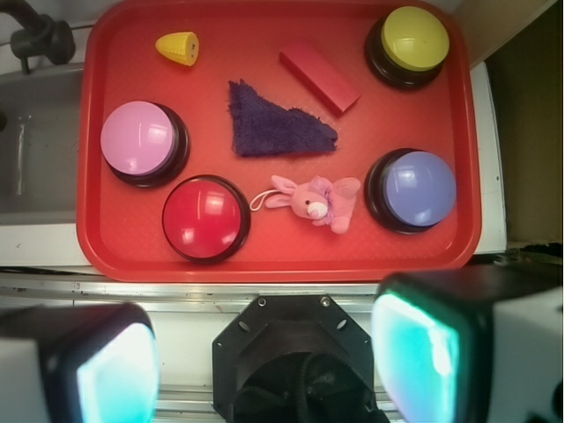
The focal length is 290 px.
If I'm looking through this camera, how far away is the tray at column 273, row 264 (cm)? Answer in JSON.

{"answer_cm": 29.0}

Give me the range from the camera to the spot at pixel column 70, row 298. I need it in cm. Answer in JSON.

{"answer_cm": 29.0}

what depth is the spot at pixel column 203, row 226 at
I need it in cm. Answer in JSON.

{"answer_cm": 26.3}

